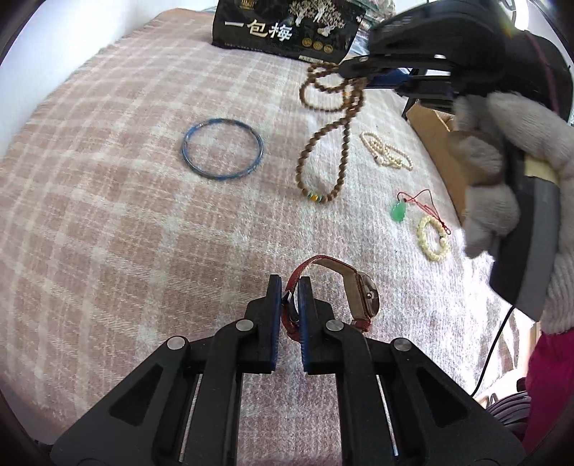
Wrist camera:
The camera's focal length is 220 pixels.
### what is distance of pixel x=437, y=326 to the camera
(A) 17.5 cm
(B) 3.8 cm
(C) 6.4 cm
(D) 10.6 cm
(A) 17.5 cm

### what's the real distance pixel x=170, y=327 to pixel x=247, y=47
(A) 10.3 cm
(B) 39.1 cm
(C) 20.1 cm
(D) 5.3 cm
(B) 39.1 cm

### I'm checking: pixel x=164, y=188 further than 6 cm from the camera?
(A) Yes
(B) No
(A) Yes

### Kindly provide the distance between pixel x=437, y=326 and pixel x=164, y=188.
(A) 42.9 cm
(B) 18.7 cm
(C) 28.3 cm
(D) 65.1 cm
(C) 28.3 cm

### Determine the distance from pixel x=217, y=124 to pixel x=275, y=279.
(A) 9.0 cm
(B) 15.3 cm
(B) 15.3 cm

